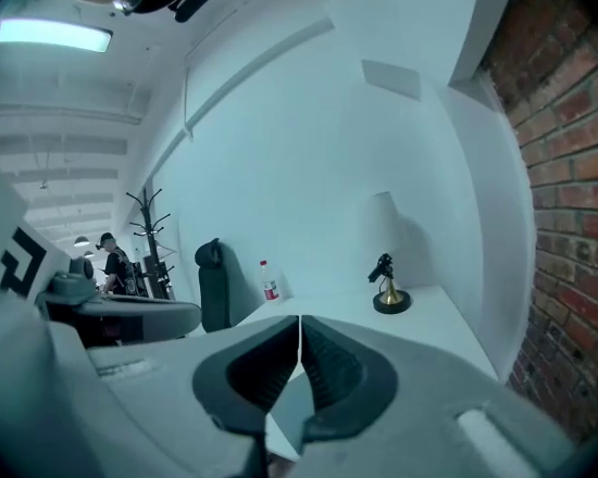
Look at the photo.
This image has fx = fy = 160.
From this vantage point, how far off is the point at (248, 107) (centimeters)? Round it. The camera is 81 cm from the point at (248, 107).
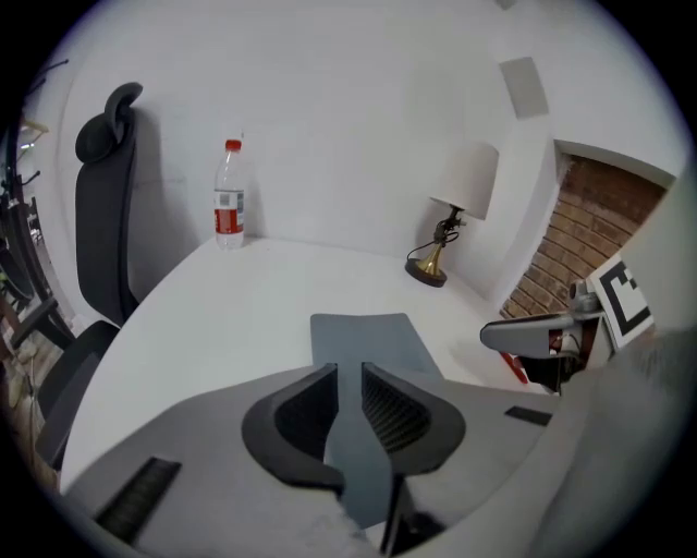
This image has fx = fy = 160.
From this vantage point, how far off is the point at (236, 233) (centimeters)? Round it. The camera is 32 cm from the point at (236, 233).
